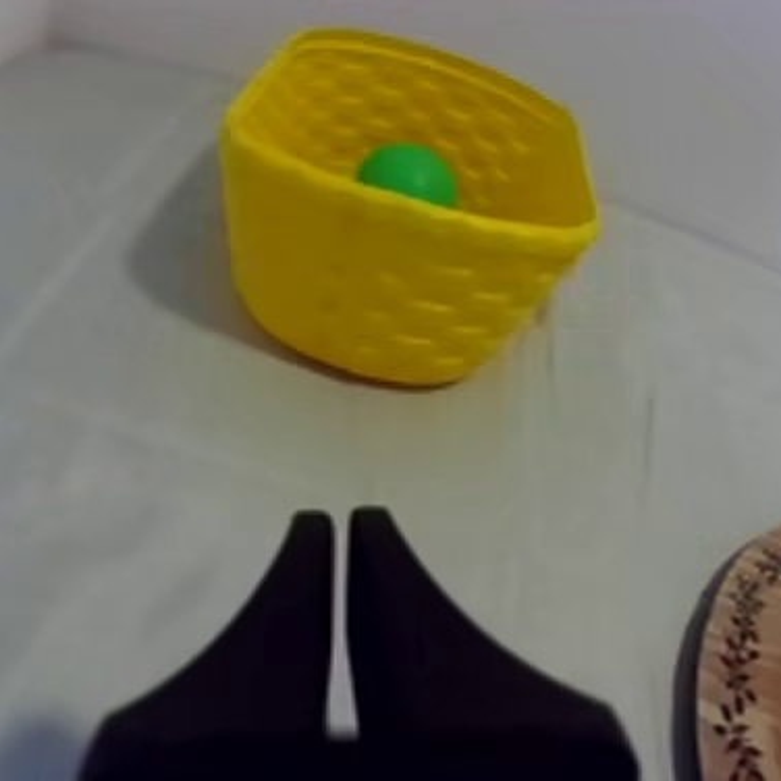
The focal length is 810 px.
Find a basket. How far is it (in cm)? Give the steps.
Location: (391, 281)
Edges: (220, 146), (560, 273)
Size in the image = sqrt((560 - 220)^2 + (273 - 146)^2) = 363 px
Real size: about 17.4 cm
Depth = focal length * real size / size in the image = 810 * 17.4 / 363 = 38.8 cm
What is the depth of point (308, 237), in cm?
37.0
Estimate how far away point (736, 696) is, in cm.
31.3
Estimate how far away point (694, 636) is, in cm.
34.4
